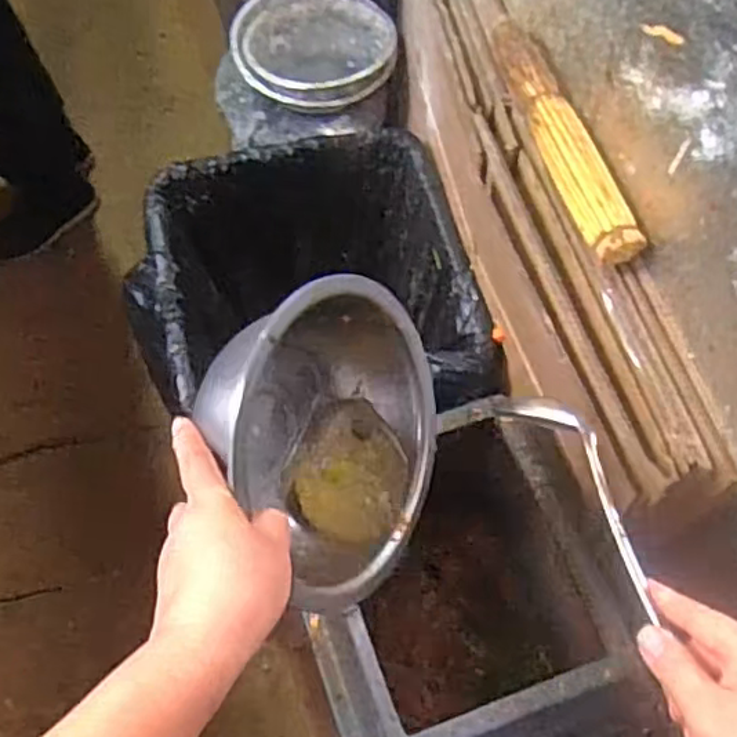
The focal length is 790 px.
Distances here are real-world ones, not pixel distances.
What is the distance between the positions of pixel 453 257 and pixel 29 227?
102.9 cm

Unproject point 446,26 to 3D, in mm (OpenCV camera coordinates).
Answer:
(90, -395, 912)

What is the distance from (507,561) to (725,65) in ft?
2.580

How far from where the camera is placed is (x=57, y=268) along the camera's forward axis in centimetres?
165.1

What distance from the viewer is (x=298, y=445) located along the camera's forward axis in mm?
631

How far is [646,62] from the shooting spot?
2.240 feet

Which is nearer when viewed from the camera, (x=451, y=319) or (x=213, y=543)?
(x=213, y=543)

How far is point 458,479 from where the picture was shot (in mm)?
1218

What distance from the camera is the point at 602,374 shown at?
72.8 cm

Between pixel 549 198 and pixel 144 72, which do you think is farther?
pixel 144 72

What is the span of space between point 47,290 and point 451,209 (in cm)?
95.8

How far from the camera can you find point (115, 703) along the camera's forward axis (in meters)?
0.340

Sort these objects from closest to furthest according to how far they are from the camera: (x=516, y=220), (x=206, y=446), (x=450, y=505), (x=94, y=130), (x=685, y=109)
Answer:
1. (x=206, y=446)
2. (x=685, y=109)
3. (x=516, y=220)
4. (x=450, y=505)
5. (x=94, y=130)

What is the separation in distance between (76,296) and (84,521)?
0.482 meters

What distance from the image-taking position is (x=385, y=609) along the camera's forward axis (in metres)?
1.169

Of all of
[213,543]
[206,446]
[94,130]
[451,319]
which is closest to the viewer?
[213,543]

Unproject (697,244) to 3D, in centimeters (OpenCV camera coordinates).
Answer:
(27.9, -10.5, 66.9)

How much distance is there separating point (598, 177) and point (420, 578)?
650mm

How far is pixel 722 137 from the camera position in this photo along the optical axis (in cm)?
60.1

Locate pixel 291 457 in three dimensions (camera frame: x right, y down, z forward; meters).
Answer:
(-0.061, 0.071, 0.627)

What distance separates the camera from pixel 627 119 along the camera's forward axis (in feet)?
2.411

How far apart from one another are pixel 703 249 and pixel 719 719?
0.396 m

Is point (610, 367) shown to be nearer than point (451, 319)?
Yes
